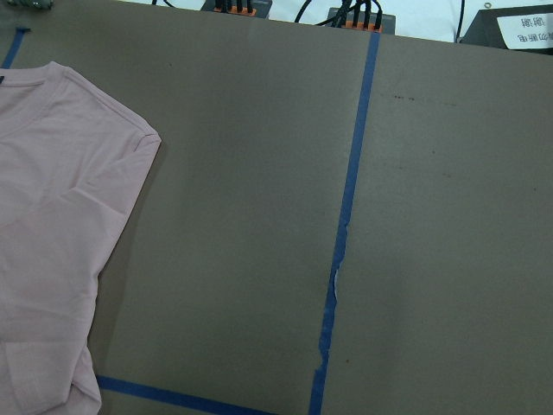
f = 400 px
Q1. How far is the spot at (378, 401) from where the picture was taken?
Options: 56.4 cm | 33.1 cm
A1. 33.1 cm

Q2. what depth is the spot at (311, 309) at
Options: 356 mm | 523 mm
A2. 356 mm

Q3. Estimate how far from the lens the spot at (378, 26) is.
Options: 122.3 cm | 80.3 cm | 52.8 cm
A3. 52.8 cm

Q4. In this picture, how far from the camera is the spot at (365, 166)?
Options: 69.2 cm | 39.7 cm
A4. 39.7 cm

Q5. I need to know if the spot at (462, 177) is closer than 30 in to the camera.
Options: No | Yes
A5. Yes

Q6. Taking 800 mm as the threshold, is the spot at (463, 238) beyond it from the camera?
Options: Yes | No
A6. No

